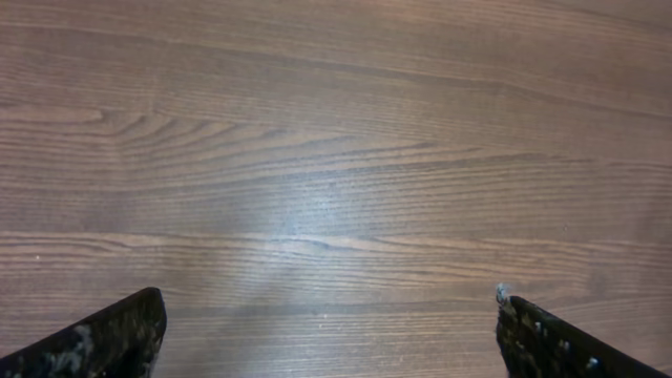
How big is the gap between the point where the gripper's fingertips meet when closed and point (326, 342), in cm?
29.0

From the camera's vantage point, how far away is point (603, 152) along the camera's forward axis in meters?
0.51

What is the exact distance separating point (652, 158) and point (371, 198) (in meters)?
0.48

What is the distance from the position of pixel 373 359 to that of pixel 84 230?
0.32m

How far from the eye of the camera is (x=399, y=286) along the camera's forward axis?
38.8cm

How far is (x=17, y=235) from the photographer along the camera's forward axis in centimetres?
30.7

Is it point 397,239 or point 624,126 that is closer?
point 397,239

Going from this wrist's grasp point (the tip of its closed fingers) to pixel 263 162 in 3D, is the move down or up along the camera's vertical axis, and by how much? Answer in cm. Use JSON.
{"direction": "up", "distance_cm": 6.4}

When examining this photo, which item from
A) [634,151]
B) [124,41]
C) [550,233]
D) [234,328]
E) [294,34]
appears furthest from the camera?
[634,151]

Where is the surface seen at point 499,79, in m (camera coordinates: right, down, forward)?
(0.231, -0.157, 0.484)

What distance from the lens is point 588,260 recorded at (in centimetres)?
46.1

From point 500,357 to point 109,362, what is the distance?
440 mm

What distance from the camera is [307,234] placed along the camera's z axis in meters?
0.37

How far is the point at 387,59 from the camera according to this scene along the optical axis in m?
0.44

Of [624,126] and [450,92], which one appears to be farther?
[624,126]

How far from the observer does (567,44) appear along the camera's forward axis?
53.4 cm

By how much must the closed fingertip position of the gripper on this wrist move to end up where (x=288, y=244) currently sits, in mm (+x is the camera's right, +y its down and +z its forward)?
(-51, 25, 270)

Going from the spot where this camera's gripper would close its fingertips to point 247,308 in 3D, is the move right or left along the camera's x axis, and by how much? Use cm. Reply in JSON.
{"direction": "left", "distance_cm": 9.0}

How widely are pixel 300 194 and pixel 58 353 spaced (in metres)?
0.32

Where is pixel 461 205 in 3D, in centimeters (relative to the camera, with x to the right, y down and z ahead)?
(15.6, 2.0, 42.9)

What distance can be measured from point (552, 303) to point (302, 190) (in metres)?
0.35

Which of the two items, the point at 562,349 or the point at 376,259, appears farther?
the point at 376,259

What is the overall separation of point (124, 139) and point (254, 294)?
207 mm

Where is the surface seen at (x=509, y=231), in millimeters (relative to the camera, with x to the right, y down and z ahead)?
(223, 54, 439)

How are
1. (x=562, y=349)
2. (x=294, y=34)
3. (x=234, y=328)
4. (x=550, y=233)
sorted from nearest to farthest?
(x=562, y=349) < (x=234, y=328) < (x=294, y=34) < (x=550, y=233)

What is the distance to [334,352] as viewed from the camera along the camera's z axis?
356 mm

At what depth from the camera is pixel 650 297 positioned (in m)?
0.48
